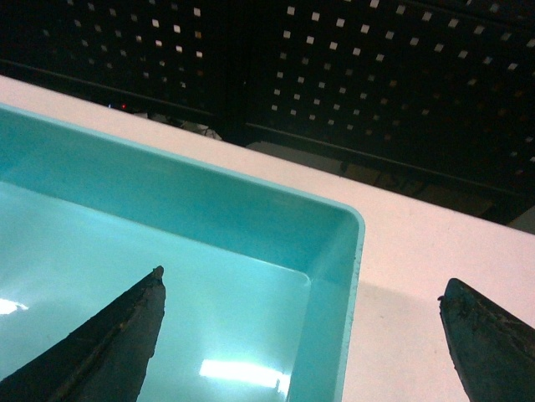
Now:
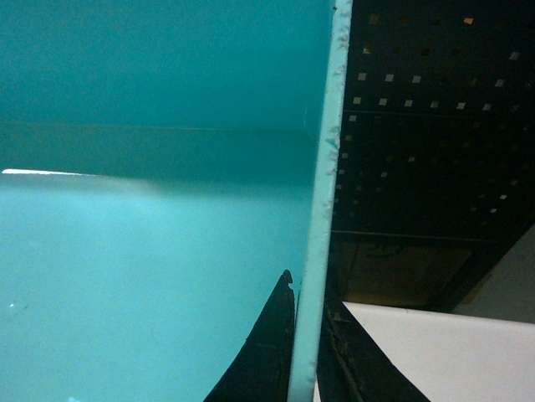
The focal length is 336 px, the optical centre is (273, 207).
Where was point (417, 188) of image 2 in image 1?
[470, 113]
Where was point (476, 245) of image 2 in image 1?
[506, 193]
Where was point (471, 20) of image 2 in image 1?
out of view
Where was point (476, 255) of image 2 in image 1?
[501, 204]
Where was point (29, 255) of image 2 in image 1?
out of view
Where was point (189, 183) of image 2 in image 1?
out of view
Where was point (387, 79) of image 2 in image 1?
out of view
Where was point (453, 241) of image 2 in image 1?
[484, 184]
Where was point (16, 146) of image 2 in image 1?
out of view
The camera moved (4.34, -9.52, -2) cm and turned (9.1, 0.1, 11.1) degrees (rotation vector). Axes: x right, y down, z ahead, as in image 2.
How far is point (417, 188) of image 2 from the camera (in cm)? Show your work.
Match in image 1: (470, 113)
Lens distortion: small
Corrected for the turn = (470, 113) rotated by (-9.1, -0.1, -11.1) degrees = (446, 134)
Disparity in y = 134 − 188 = -54 px
Pixels from centre = 134 − 207 = -73 px
Depth = (focal length × move down − pixels from centre × move ahead) ÷ disparity = (336 × (-9.52) − (-73) × (-2)) ÷ (-54) = (-3198.72 − 146) ÷ (-54) = -3344.72 ÷ (-54) = 61.9 cm
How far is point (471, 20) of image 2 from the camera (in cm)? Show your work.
Match in image 1: out of view, so can't triangulate
Depth by eye ≈ 40.5 cm
